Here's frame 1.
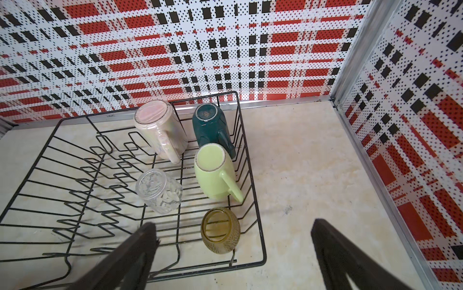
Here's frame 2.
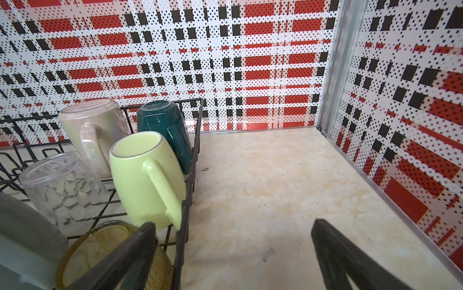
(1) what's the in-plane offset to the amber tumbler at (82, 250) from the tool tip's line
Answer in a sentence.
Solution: You'd go 11.7 centimeters left and 4.0 centimeters down.
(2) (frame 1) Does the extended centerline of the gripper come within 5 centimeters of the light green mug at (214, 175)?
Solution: no
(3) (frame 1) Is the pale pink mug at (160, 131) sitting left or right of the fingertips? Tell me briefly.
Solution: My answer: left.
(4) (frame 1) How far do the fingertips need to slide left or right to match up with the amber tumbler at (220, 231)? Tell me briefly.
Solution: Something like 2.2 centimeters left.
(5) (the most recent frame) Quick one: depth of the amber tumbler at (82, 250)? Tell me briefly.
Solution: About 12.5 centimeters from the camera.
